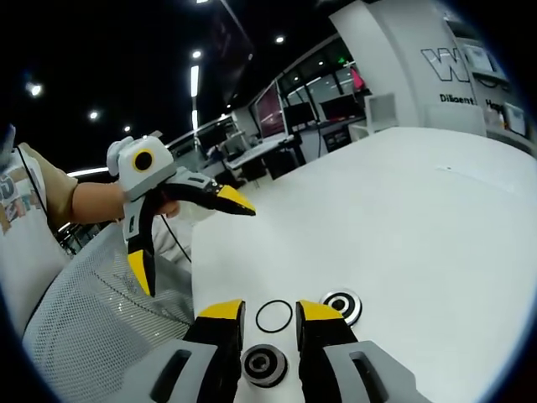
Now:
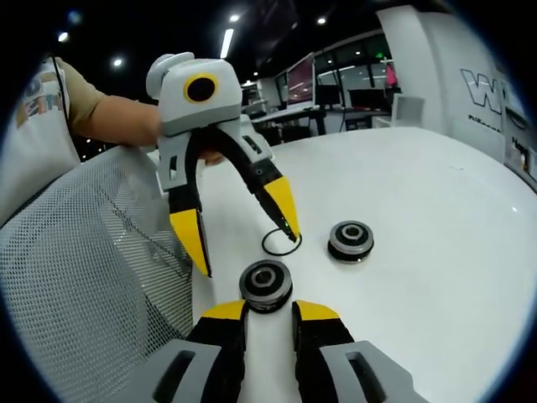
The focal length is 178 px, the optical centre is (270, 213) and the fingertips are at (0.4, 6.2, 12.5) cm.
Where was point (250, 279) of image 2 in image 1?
[248, 364]
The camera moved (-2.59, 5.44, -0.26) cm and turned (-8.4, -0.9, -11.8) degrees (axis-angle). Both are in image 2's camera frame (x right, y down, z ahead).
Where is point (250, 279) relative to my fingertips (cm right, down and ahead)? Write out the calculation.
Same point in image 1: (248, 364)
Lens distortion: too large to triangulate
Depth by eye ≈ 13.1 cm
Right of the camera ≈ -1.6 cm
Down from the camera ≈ 5.1 cm
Offset = (right, down, depth) - fingertips = (-1.6, 5.1, 13.1) - (0.4, 6.2, 12.5) = (-2.0, -1.1, 0.6) cm
Between the fingers? maybe
